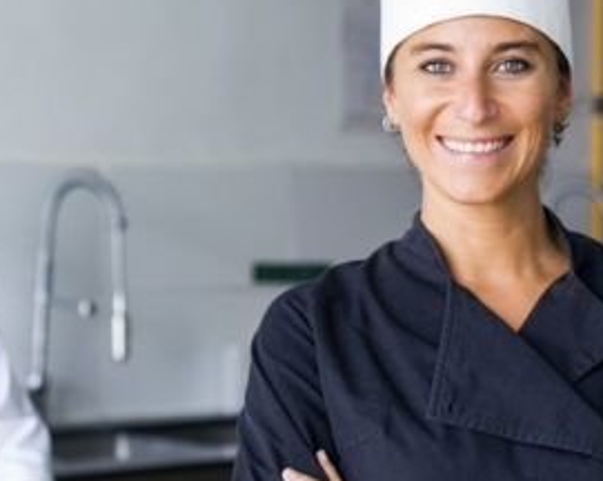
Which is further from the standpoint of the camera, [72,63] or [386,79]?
[72,63]

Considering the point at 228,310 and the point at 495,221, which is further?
the point at 228,310

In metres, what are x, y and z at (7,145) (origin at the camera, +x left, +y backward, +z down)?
(0.61, -4.59, -0.20)

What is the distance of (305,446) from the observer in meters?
1.74

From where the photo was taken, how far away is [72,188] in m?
4.53

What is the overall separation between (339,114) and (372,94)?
0.35ft

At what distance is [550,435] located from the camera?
1.71m

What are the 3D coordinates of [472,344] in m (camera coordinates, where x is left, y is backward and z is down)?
(-0.13, -1.75, 0.08)

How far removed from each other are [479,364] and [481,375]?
0.01 meters

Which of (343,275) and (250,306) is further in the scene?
(250,306)

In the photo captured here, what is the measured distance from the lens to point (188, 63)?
493cm

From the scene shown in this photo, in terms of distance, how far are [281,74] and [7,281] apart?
0.91 meters

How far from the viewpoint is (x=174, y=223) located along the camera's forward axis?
16.1ft

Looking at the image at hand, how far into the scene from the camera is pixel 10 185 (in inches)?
180

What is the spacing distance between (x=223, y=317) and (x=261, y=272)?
0.19 m

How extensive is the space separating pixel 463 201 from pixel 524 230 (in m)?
0.08

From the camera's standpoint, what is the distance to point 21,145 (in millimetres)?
4613

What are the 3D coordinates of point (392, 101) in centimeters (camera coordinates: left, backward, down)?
(-7, -181, -11)

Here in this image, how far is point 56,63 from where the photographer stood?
184 inches

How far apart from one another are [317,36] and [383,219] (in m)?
0.48

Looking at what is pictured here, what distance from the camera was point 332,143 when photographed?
5248mm
